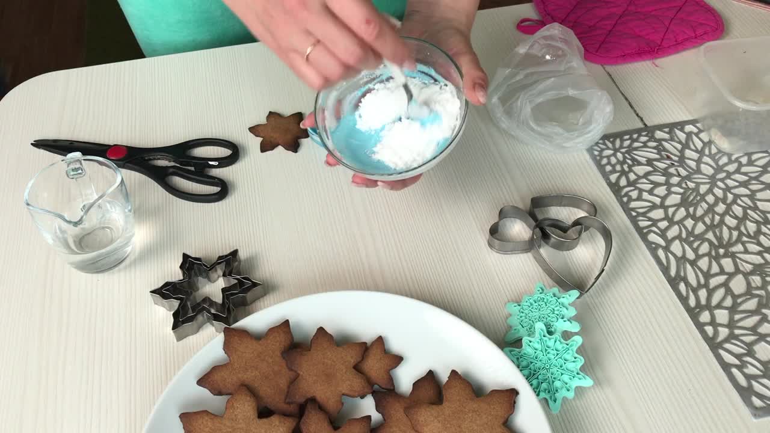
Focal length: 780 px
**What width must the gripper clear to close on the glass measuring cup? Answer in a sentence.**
The real width of the glass measuring cup is roughly 3.3 inches.

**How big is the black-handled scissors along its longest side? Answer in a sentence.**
Based on the photo, the length of the black-handled scissors is estimated at 7.4 inches.

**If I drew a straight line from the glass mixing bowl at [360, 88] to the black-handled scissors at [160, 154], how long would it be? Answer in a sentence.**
The glass mixing bowl at [360, 88] and the black-handled scissors at [160, 154] are 8.2 inches apart.

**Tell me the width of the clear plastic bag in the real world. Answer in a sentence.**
In reality, the clear plastic bag is 4.9 inches wide.

